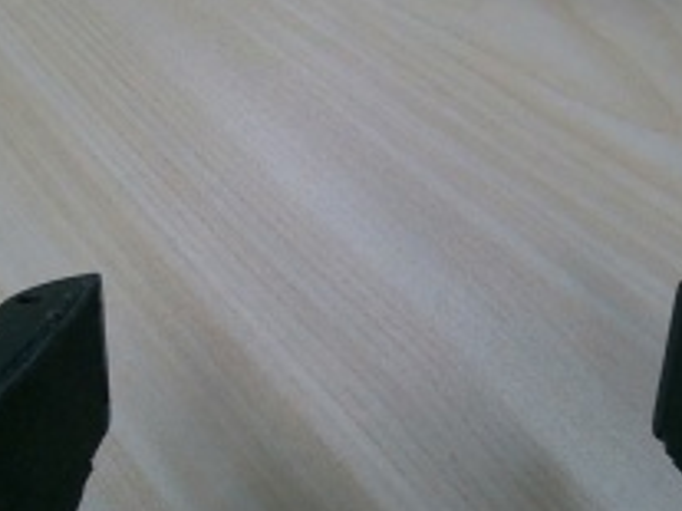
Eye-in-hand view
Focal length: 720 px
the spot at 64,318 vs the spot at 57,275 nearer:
the spot at 64,318
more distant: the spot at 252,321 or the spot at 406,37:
the spot at 406,37
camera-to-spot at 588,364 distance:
136 millimeters
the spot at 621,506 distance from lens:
124 millimeters
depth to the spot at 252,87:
169 millimeters
